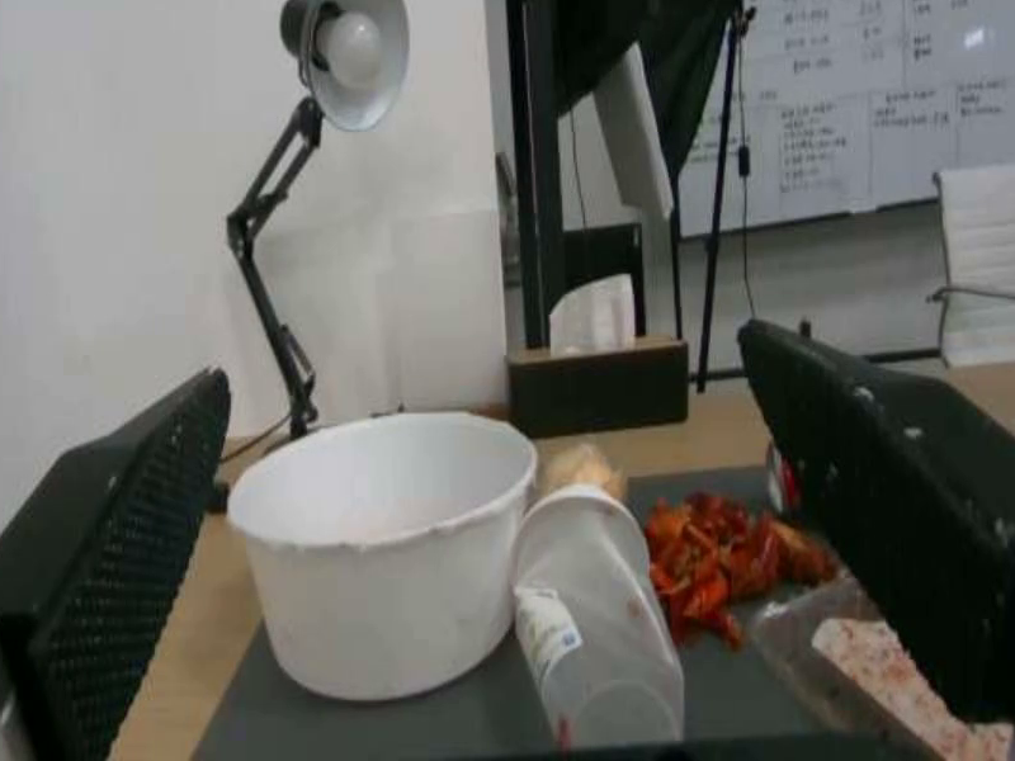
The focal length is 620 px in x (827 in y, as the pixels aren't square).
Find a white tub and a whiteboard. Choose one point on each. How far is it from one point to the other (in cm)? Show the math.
White tub: at (372, 568), depth ≈ 35.8 cm
Whiteboard: at (892, 61), depth ≈ 246.4 cm
Difference across the image ≈ 209.8 cm
Depth difference = 246.4 - 35.8 = 210.6 cm
Distance = sqrt(difference across the image^2 + depth difference^2) = sqrt(209.8^2 + 210.6^2) = 297.3 cm
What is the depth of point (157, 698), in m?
0.417
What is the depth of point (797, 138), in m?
2.518
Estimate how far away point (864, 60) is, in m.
2.471
